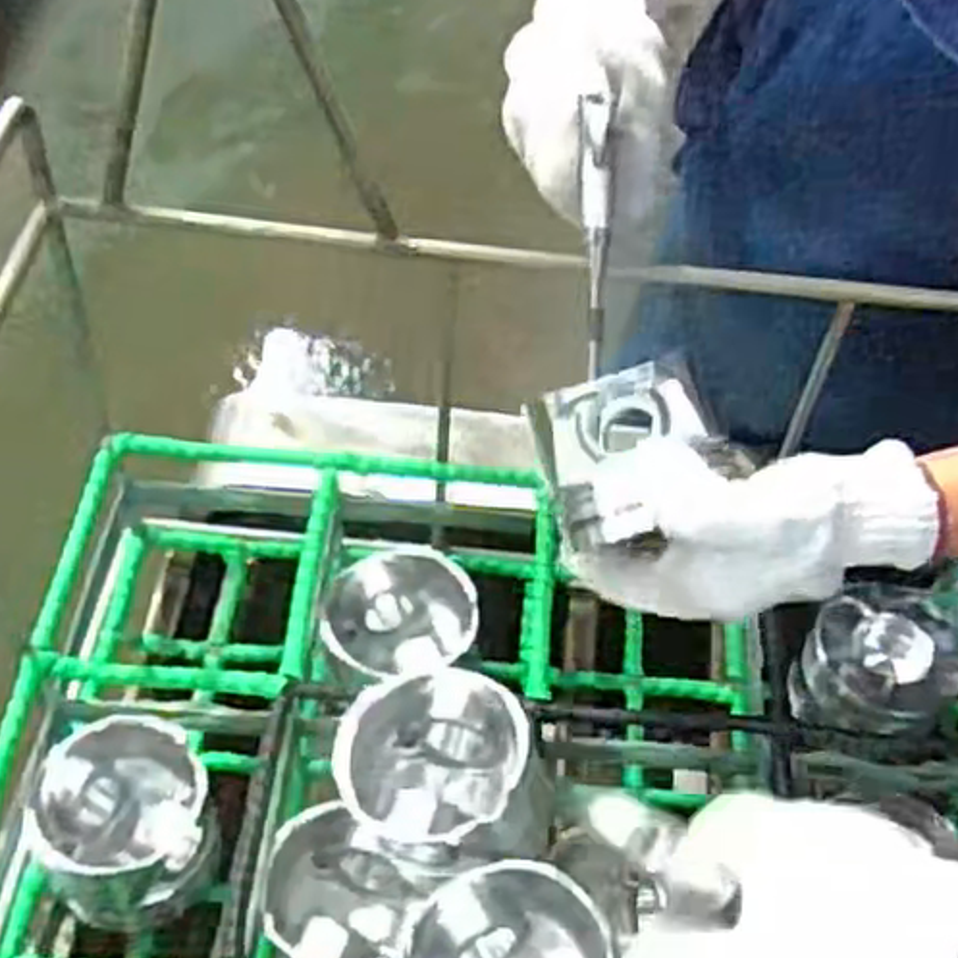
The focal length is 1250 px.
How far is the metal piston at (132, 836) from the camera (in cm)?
66.5
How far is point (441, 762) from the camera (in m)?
0.560
